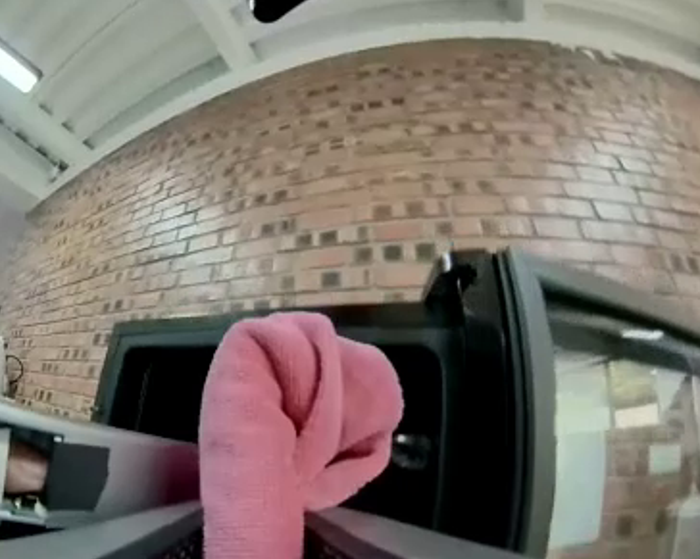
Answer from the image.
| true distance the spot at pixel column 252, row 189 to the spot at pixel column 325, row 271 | 411mm |
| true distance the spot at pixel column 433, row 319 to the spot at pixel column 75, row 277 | 1407mm |
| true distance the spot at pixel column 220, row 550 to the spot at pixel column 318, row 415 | 53mm |
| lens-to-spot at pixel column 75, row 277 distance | 916mm |
